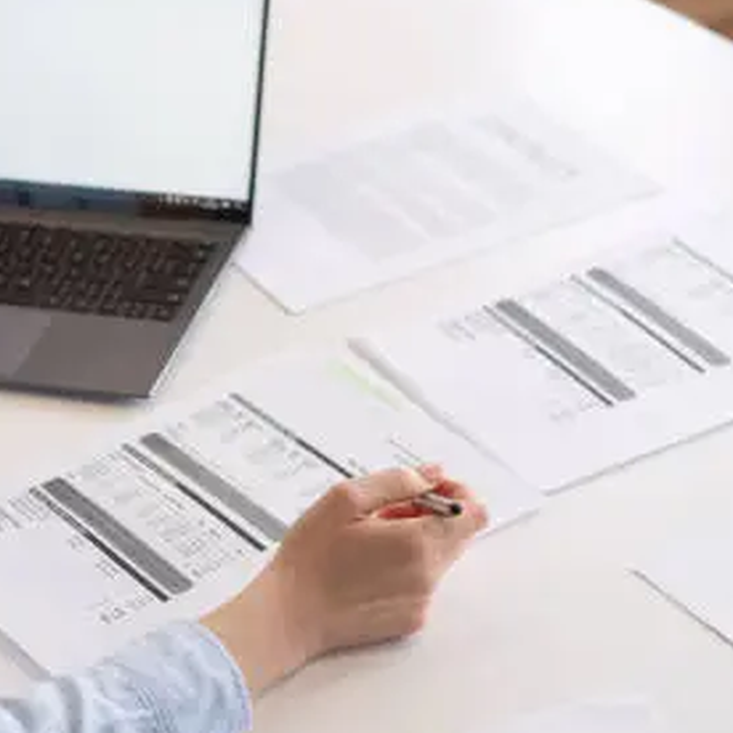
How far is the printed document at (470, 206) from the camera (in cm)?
144.8
